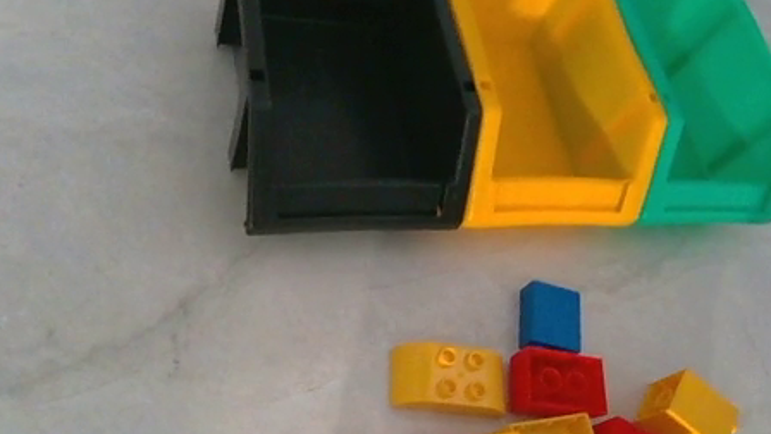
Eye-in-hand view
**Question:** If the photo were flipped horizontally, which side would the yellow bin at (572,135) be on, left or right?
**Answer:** Left

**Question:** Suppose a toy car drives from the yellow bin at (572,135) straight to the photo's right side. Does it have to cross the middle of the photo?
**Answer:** No

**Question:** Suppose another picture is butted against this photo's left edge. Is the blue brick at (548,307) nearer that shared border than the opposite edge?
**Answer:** No

